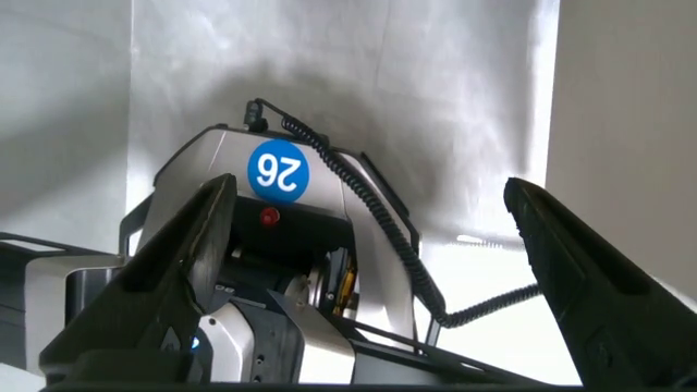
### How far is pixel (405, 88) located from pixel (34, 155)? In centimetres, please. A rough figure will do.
Around 74 centimeters.

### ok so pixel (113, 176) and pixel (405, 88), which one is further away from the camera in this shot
Pixel (113, 176).

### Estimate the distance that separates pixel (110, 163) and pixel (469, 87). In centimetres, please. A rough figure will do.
Around 84 centimeters.

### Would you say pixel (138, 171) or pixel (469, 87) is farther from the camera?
Pixel (138, 171).

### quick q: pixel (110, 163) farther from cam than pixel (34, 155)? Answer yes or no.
Yes.

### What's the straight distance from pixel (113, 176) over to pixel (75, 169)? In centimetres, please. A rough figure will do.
Around 9 centimeters.

